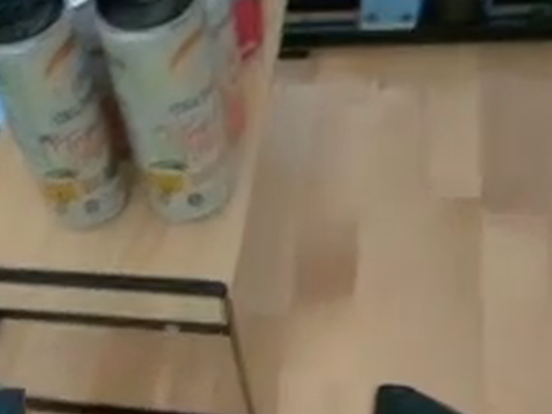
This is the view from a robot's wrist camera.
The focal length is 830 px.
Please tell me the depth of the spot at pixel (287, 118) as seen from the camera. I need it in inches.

31.1 inches.

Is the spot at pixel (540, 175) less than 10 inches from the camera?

No.

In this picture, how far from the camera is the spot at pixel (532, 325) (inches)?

24.9 inches.

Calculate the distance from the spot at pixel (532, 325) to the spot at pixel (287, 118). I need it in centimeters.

28.7 centimeters.

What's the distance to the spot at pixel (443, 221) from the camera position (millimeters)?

699 millimeters.

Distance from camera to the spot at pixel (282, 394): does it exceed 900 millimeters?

No.

